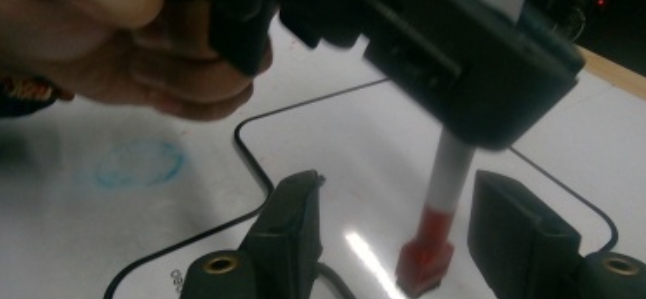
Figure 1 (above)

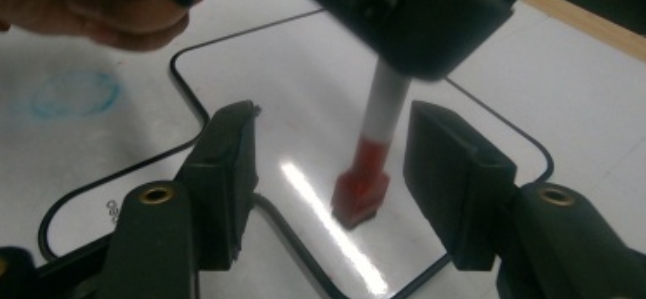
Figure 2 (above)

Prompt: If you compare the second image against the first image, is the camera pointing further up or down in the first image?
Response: Up

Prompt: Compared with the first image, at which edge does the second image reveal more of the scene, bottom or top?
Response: Bottom

